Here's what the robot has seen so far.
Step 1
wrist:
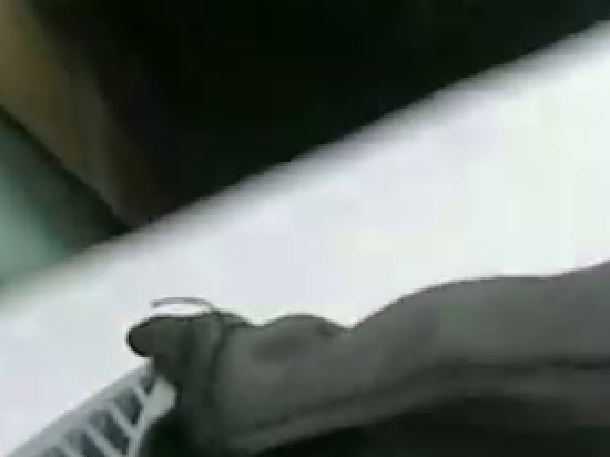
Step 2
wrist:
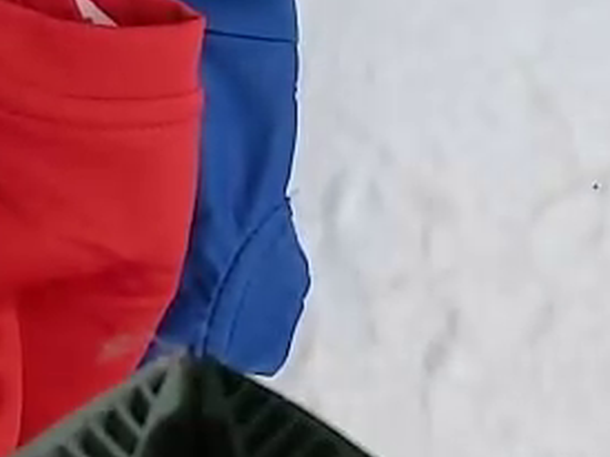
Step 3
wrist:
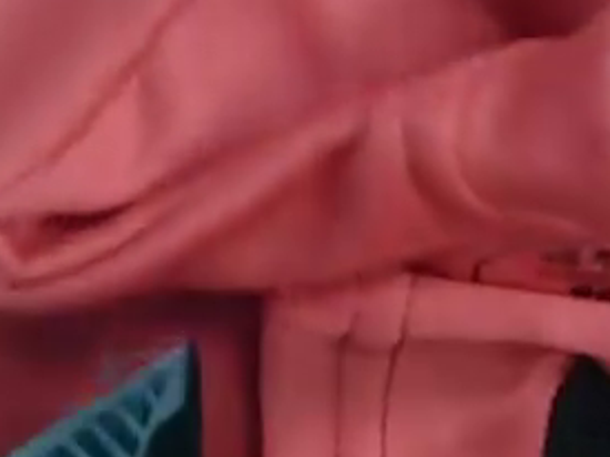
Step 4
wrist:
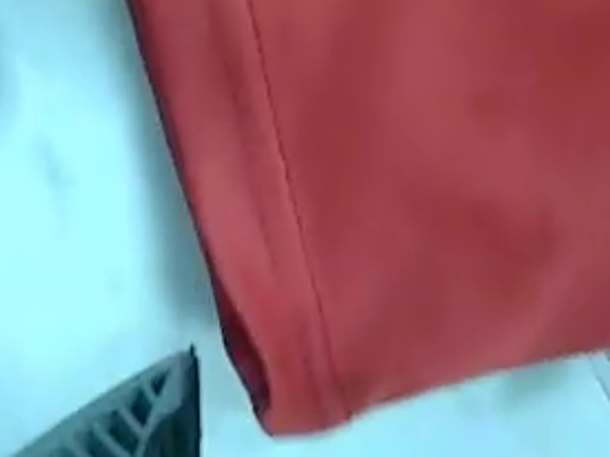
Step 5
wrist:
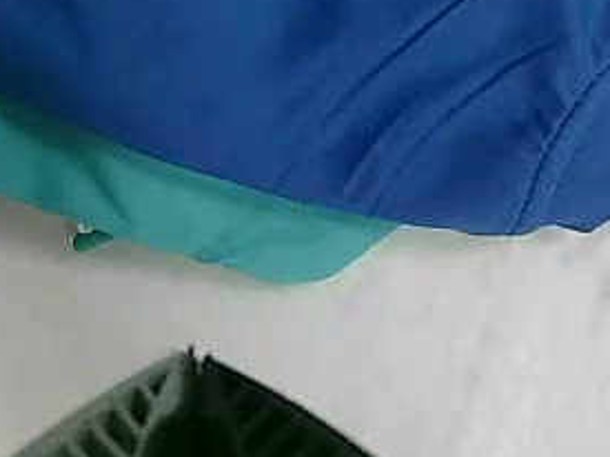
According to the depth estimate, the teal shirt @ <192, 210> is 27.3 centimetres from the camera.
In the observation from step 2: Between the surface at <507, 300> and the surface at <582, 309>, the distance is 2.2 centimetres.
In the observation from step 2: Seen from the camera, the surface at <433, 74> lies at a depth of 31.7 centimetres.
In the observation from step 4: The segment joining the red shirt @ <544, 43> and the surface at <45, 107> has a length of 8.9 centimetres.
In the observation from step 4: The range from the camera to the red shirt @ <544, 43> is 17.3 centimetres.
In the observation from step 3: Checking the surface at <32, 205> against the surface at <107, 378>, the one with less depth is the surface at <32, 205>.
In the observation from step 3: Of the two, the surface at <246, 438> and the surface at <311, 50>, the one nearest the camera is the surface at <311, 50>.
